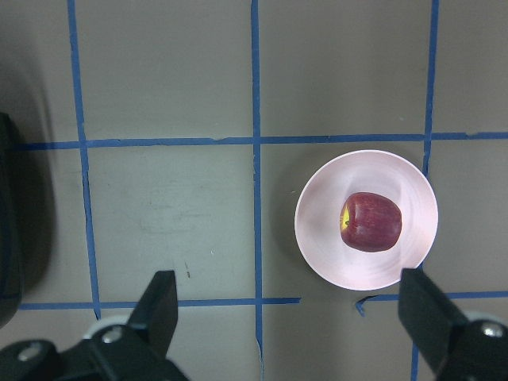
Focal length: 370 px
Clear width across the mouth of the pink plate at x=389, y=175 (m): 0.189
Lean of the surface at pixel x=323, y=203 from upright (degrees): 82
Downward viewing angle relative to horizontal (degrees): 81
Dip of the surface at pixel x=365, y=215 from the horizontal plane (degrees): 28
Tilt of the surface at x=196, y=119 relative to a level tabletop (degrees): 0
